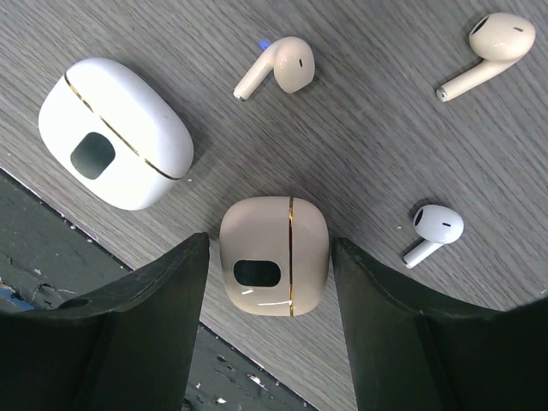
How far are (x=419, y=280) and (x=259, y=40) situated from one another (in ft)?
0.404

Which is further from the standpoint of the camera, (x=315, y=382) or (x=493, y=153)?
(x=315, y=382)

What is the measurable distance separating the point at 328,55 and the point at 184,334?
110 mm

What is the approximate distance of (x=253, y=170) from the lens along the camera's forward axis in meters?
0.139

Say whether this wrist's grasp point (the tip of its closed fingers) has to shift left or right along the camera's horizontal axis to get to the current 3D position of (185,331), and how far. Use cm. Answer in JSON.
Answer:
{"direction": "left", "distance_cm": 2.8}

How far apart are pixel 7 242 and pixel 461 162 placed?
0.689 ft

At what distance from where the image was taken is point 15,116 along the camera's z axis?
0.452 feet

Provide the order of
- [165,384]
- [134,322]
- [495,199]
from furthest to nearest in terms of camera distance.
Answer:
[495,199] → [165,384] → [134,322]

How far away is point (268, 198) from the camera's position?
13.1 cm

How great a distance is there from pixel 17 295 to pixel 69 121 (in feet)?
0.386

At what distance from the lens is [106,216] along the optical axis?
0.153 m

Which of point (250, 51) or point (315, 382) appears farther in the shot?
point (315, 382)

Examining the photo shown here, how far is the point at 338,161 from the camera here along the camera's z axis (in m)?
0.135

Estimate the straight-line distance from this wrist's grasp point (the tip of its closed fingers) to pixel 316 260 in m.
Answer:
0.028

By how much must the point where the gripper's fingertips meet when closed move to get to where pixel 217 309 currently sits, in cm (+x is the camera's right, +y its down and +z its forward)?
(-2.6, 3.5, 2.0)

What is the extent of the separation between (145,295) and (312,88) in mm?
91

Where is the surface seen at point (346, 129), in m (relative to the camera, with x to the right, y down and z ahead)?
(0.028, -0.029, 0.130)

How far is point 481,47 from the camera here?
0.357 feet

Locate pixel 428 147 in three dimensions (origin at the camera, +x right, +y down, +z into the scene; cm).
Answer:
(6.0, -2.2, 13.0)

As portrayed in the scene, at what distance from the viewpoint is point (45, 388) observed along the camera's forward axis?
5.0 centimetres

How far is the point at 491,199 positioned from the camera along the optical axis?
13.6cm

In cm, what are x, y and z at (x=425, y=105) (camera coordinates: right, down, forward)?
(5.6, -3.7, 12.4)

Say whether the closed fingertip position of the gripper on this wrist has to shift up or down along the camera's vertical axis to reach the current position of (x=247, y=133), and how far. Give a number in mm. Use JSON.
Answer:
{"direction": "up", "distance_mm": 47}

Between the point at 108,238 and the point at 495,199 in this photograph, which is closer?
the point at 495,199

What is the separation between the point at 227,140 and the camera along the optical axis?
0.135m

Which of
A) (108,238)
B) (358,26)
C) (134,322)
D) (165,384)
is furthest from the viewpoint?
(108,238)

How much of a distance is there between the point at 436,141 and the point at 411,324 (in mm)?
89
